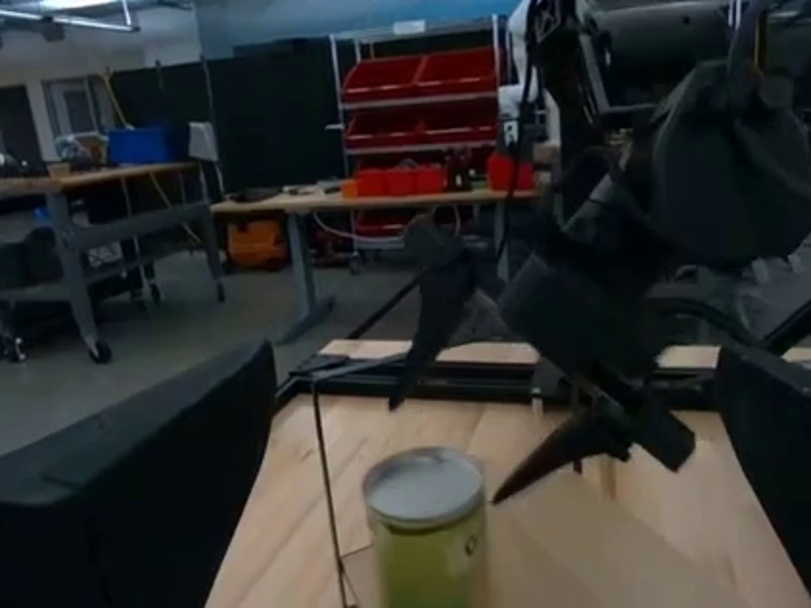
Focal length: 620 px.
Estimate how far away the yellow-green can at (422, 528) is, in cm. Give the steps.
Real size ≈ 6.3 cm
Opposite edges: (370, 530), (483, 526)
Apparent size = √((483 - 370)² + (530 - 526)²) = 113 px
Depth = focal length × real size / apparent size = 620 × 6.3 / 113 = 34.6 cm
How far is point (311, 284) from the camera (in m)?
3.774
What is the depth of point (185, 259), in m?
5.701
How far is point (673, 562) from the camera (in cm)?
39.8
